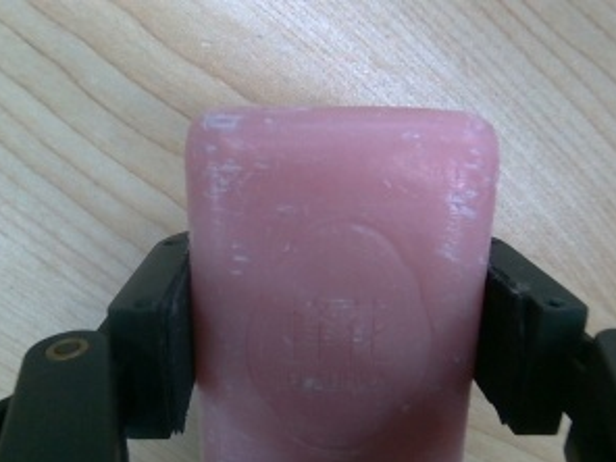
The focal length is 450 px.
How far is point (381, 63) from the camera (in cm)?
11.1
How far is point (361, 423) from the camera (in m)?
0.08
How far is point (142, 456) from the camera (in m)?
0.13
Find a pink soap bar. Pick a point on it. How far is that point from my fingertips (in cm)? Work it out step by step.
Where the fingertips would meet: pixel (336, 284), depth ≈ 11.2 cm
Pink soap bar: pixel (342, 194), depth ≈ 6.9 cm
Forward = object depth - fingertip depth = 6.9 - 11.2 = -4.3 cm
Right of the fingertips ≈ -0.3 cm
Down from the fingertips ≈ -1.7 cm
Straight-line distance = √(forward² + right² + down²) = √((-4.3)² + (-0.3)² + (-1.7)²) = 4.6 cm
